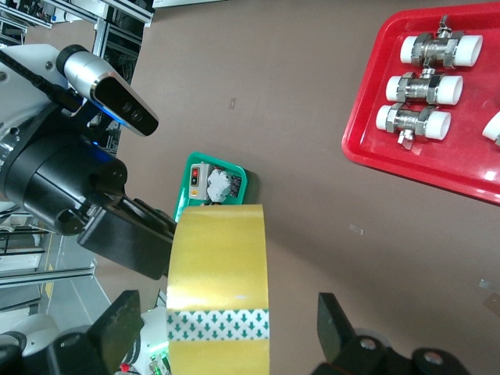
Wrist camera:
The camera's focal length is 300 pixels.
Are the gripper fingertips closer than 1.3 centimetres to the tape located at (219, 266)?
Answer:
no
